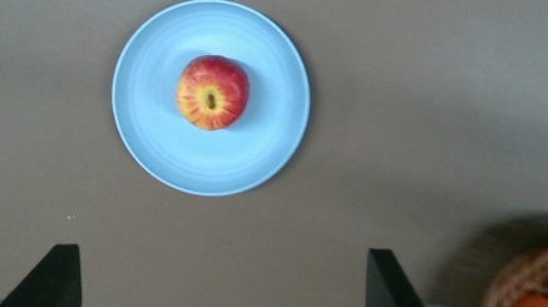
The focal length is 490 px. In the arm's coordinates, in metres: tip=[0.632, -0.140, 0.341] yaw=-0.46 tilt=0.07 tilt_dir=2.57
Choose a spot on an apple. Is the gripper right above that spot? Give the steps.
Apple: pixel (213, 88)
Going straight down, the gripper lands at: (266, 126)
Error right in the picture ≈ -0.045 m
Error up in the picture ≈ 0.045 m
Picture right, in the arm's axes = (cos(yaw), sin(yaw)) = (cos(-0.46), sin(-0.46)) = (0.896, -0.444)
Picture up, in the arm's axes = (-sin(yaw), cos(yaw)) = (0.444, 0.896)
Move = error right * picture right + error up * picture up = -0.045 * (0.896, -0.444) + 0.045 * (0.444, 0.896) = (-0.020, 0.060) m
New position = tip + move = (0.632, -0.140) + (-0.020, 0.060) = (0.612, -0.080) m
Length of the move = sqrt((-0.020)^2 + 0.060^2) = 0.063 m
Lined up (within 0.02 m)? 0.063 >= 0.02, so no
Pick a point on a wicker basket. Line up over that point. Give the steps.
Wicker basket: pixel (531, 272)
Going straight down, the gripper lands at: (266, 126)
Error right in the picture ≈ 0.241 m
Error up in the picture ≈ -0.129 m
Picture right, in the arm's axes = (cos(yaw), sin(yaw)) = (cos(-0.46), sin(-0.46)) = (0.896, -0.444)
Picture up, in the arm's axes = (-sin(yaw), cos(yaw)) = (0.444, 0.896)
Move = error right * picture right + error up * picture up = 0.241 * (0.896, -0.444) + (-0.129) * (0.444, 0.896) = (0.159, -0.223) m
New position = tip + move = (0.632, -0.140) + (0.159, -0.223) = (0.791, -0.363) m
Length of the move = sqrt(0.159^2 + (-0.223)^2) = 0.274 m
Lined up before moving (within 0.02 m)? 0.274 >= 0.02, so no
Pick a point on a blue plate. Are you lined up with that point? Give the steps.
Blue plate: pixel (198, 162)
Going straight down, the gripper lands at: (266, 126)
Error right in the picture ≈ -0.071 m
Error up in the picture ≈ -0.036 m
Picture right, in the arm's axes = (cos(yaw), sin(yaw)) = (cos(-0.46), sin(-0.46)) = (0.896, -0.444)
Picture up, in the arm's axes = (-sin(yaw), cos(yaw)) = (0.444, 0.896)
Move = error right * picture right + error up * picture up = -0.071 * (0.896, -0.444) + (-0.036) * (0.444, 0.896) = (-0.080, -0.001) m
New position = tip + move = (0.632, -0.140) + (-0.080, -0.001) = (0.552, -0.141) m
Length of the move = sqrt((-0.080)^2 + (-0.001)^2) = 0.080 m
Lined up (within 0.02 m)? 0.080 >= 0.02, so no
